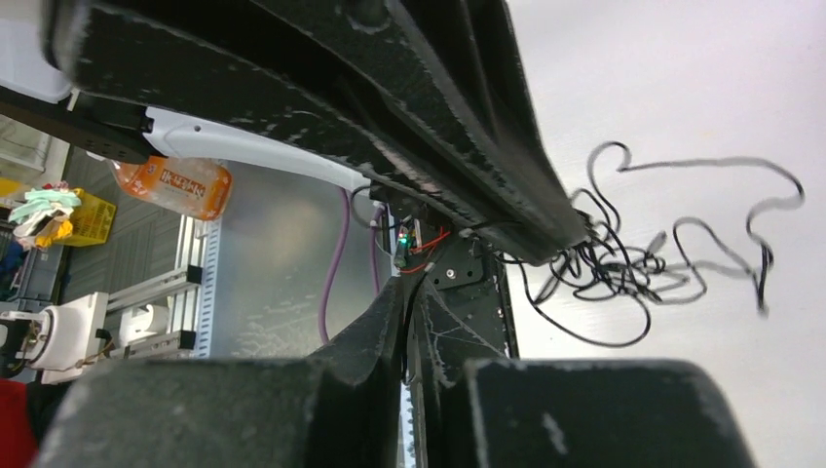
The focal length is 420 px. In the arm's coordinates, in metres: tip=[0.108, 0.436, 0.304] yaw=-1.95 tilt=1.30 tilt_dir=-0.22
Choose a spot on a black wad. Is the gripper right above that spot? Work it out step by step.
Black wad: at (623, 261)
Spot straight below the gripper: (567, 353)
Offset right in the image ≈ 0.060 m
Offset up in the image ≈ 0.078 m
Image right, in the arm's axes = (cos(yaw), sin(yaw)) = (cos(-1.95), sin(-1.95)) = (-0.370, -0.929)
Image up, in the arm's axes = (-sin(yaw), cos(yaw)) = (0.929, -0.370)
Move = offset right × image right + offset up × image up = 0.060 × (-0.370, -0.929) + 0.078 × (0.929, -0.370) = (0.050, -0.085) m
New position = tip + move = (0.108, 0.436) + (0.050, -0.085) = (0.158, 0.351) m
Distance to move = √(0.050² + (-0.085)²) = 0.099 m
Lined up (within 0.02 m)? 0.099 ≥ 0.02, so no
